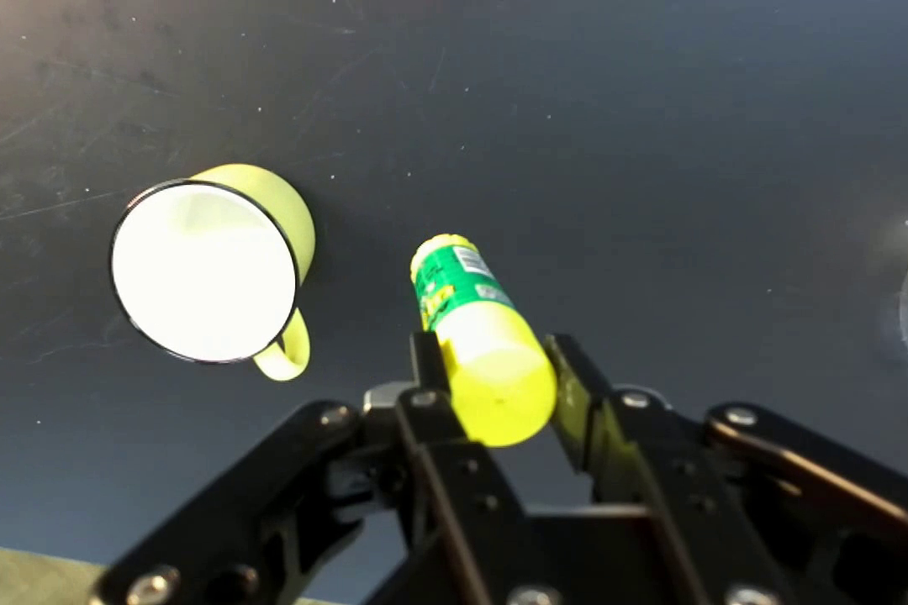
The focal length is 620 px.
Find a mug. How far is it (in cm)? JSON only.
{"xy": [212, 246], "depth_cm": 30.1}
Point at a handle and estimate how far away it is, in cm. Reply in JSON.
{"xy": [283, 362], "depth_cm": 39.9}
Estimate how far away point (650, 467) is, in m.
0.098
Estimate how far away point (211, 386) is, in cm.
43.1
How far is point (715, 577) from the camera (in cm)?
7.3
